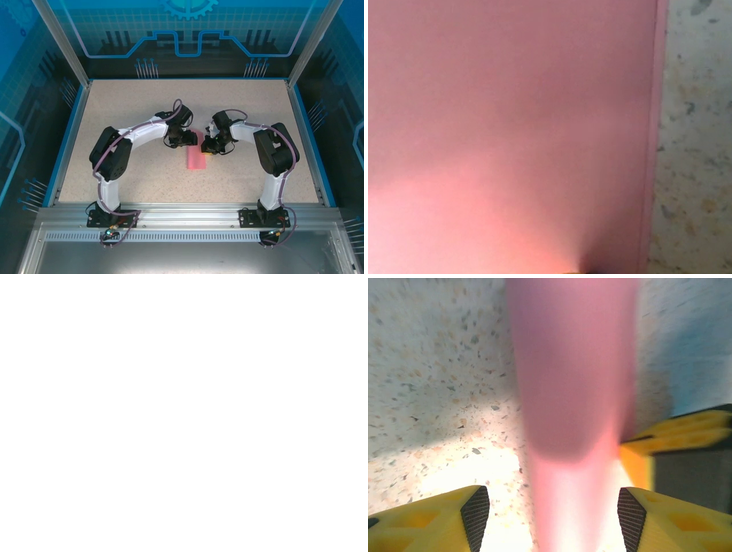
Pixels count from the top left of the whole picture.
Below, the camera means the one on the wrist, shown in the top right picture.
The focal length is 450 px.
estimated depth of pixel (463, 237): 11.8 centimeters
measured depth of the paper at (452, 54): 9.2 centimeters
pixel (398, 249) observed depth: 14.8 centimeters
direct distance the paper at (452, 54)–pixel (591, 255): 4.8 centimeters
measured depth of pixel (591, 255): 8.9 centimeters
